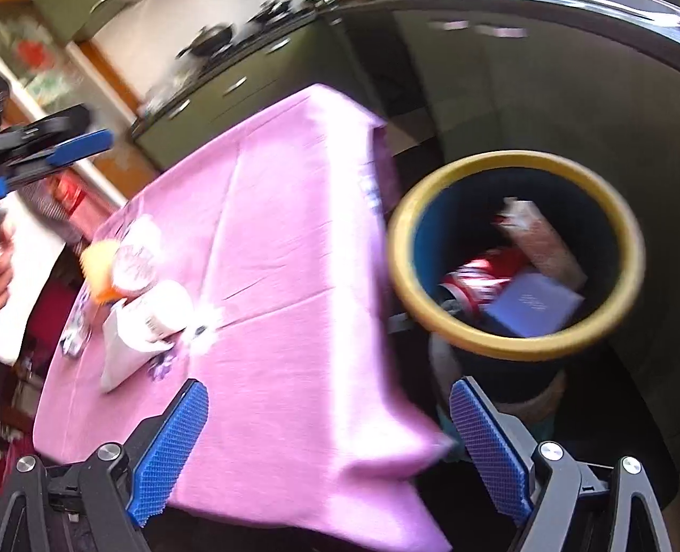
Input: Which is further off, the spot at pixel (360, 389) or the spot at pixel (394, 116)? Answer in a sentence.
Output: I think the spot at pixel (394, 116).
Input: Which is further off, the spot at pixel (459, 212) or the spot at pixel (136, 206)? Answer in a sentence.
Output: I think the spot at pixel (136, 206).
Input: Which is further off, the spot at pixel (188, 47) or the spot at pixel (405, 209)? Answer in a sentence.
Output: I think the spot at pixel (188, 47).
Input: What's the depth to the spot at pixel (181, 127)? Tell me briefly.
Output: 159.1 cm, roughly.
